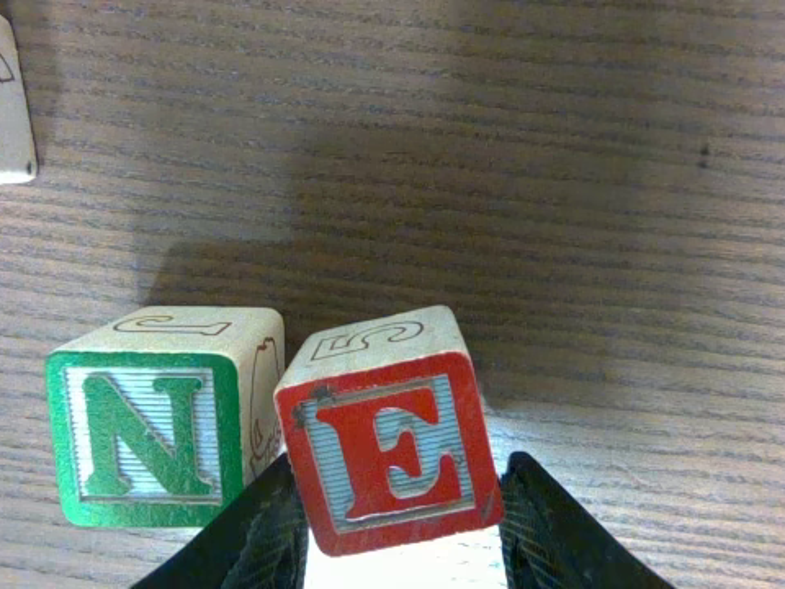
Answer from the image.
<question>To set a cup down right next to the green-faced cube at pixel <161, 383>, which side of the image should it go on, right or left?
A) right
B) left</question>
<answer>B</answer>
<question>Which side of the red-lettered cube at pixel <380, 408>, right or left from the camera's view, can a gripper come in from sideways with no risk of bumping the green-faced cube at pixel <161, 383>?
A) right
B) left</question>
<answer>A</answer>
